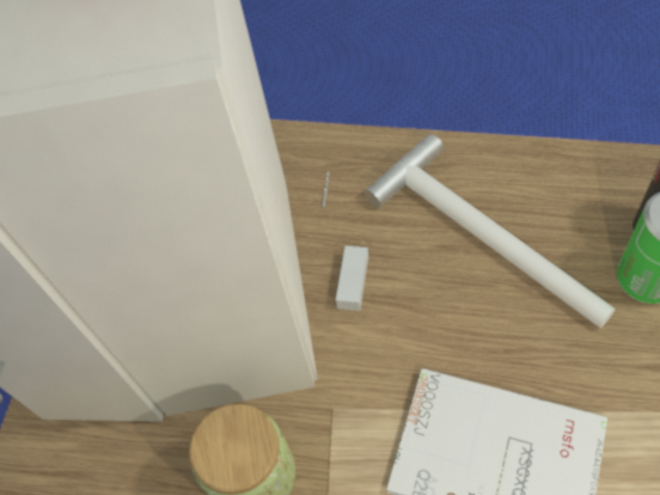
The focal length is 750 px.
direct distance the block at pixel column 352, row 277–the jar at pixel column 242, row 460:
9.8 inches
point column 160, row 408 camera depth:
29.8 inches
the block at pixel column 352, row 277 to the jar at pixel column 242, row 460 depth separation:
6.8 inches
farther from viewpoint the book at pixel column 501, row 458 vs point column 633, row 187:
Point column 633, row 187
depth at point column 222, row 403:
30.4 inches
depth to point column 96, row 402:
28.8 inches
point column 437, row 199 z-depth:
33.8 inches
est. distance the book at pixel column 501, row 458 to point column 633, row 187:
14.5 inches
